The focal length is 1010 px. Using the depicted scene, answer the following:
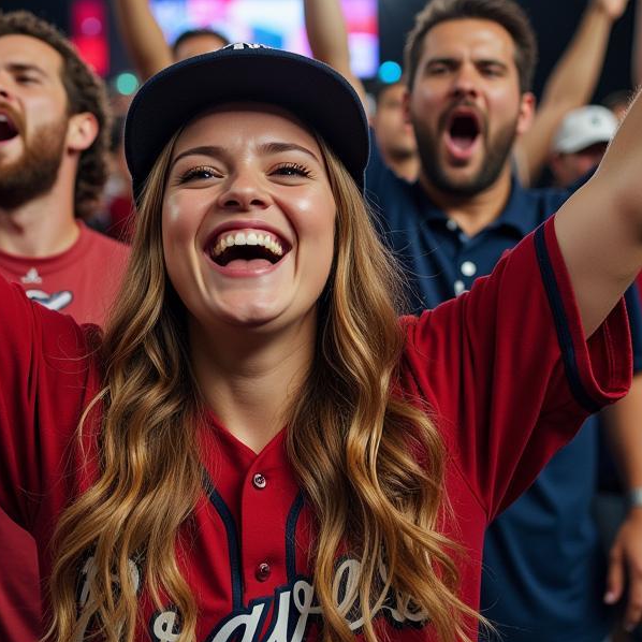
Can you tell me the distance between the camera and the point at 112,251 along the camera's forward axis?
99.3 inches

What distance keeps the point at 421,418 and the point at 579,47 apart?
3348mm

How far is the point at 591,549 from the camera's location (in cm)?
255

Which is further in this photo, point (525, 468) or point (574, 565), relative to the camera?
point (574, 565)

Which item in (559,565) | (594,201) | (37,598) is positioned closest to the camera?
(594,201)

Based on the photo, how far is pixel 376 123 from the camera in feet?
18.2

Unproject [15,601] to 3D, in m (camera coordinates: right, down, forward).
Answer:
(-0.61, 0.56, 2.04)

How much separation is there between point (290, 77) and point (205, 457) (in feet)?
1.96

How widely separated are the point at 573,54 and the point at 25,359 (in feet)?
11.6

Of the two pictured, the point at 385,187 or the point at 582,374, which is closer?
the point at 582,374

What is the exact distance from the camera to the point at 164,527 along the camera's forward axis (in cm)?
144

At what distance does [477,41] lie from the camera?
2782 millimetres

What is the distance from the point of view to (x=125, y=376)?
5.13 feet

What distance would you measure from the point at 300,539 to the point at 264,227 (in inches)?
17.9

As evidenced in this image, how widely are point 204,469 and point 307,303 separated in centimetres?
29

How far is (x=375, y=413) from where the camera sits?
4.98ft

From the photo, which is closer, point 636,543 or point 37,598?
point 37,598

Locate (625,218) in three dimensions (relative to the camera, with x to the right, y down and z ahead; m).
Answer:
(0.40, -0.14, 1.35)

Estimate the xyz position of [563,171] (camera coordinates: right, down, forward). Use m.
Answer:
(1.16, -0.72, 4.94)

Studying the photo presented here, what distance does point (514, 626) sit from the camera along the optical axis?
2.34m

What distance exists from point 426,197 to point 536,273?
136cm

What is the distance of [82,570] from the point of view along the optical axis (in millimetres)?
1448

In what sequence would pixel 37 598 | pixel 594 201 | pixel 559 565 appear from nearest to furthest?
pixel 594 201 < pixel 37 598 < pixel 559 565
